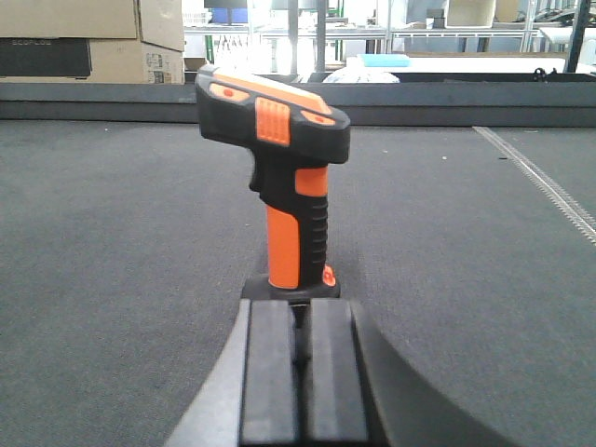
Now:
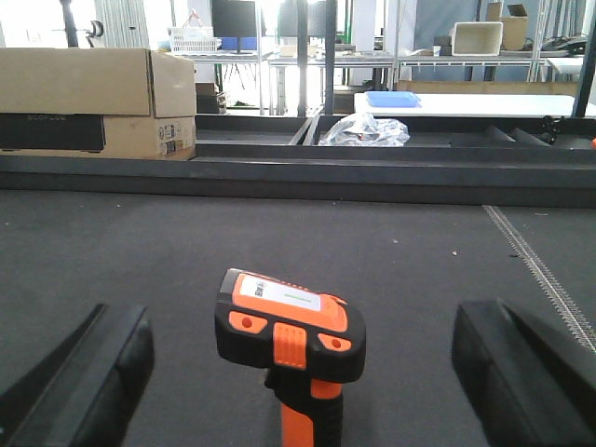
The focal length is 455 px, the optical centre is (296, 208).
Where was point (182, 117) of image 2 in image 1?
[169, 50]
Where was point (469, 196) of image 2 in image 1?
[460, 116]
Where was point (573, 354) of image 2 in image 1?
on the gripper
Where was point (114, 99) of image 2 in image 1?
[99, 20]
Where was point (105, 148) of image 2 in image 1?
[92, 74]
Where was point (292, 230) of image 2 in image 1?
hidden
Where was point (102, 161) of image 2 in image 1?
[89, 86]
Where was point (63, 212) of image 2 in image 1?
[50, 134]
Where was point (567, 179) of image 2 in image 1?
[557, 96]
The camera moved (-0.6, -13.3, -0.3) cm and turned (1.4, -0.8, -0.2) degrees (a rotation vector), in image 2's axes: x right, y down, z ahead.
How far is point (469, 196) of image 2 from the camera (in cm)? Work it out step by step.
Match in image 1: (460, 116)
Lens distortion: small
With the camera's turn undone = (460, 116) rotated by (-1.4, 0.8, 0.2) degrees = (467, 128)
Shift in y = 128 − 196 = -68 px
Pixels from centre = 128 − 208 = -80 px
Depth = (focal length × move down − pixels from centre × move ahead) / shift = (455 × (-13.3) − (-80) × (-0.3)) / (-68) = (-6051.5 − 24) / (-68) = -6075.5 / (-68) = 89.3 cm
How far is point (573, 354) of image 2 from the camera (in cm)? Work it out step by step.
Match in image 1: it moves with the camera, so can't triangulate
Depth by eye ≈ 8.4 cm
